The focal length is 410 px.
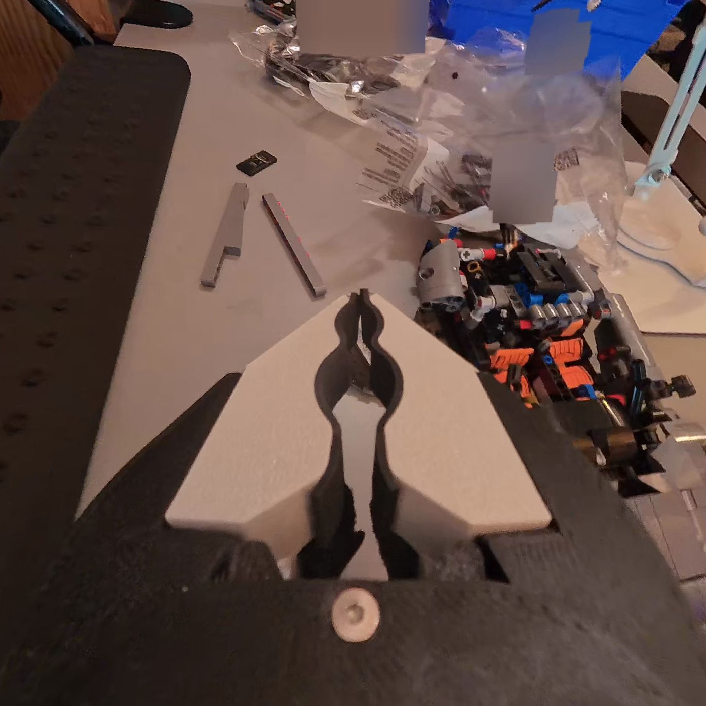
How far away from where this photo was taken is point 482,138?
34.6 centimetres

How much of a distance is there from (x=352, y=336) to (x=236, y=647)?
0.086 meters

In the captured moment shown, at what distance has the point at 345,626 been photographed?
5.1 centimetres

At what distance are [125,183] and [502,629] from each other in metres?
0.316

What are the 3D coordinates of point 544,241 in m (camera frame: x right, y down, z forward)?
(0.127, -0.075, 0.261)

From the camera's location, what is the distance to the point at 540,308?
8.37 inches

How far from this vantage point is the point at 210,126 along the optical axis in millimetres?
349

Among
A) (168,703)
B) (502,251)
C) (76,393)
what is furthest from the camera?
(502,251)

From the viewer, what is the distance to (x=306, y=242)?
29.3 cm

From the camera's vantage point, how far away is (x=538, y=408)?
19.7cm

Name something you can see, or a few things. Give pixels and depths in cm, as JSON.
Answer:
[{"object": "long grey beam", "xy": [226, 236], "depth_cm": 27.6}, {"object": "thinner grey strip", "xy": [294, 244], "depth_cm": 28.0}, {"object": "grey table", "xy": [190, 322], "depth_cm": 24.4}, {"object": "half-built lego car", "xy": [557, 348], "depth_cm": 23.6}, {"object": "black perforated mat", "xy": [8, 269], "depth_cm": 22.0}, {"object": "white stand", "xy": [693, 269], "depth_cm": 33.6}]

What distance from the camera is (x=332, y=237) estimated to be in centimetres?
30.1

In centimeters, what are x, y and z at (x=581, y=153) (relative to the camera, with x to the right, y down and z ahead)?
(12.5, -11.0, 21.2)

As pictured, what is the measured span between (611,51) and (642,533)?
695mm

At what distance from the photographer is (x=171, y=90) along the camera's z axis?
1.124 feet

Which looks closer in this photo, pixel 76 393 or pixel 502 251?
pixel 76 393

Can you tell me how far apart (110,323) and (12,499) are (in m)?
0.093
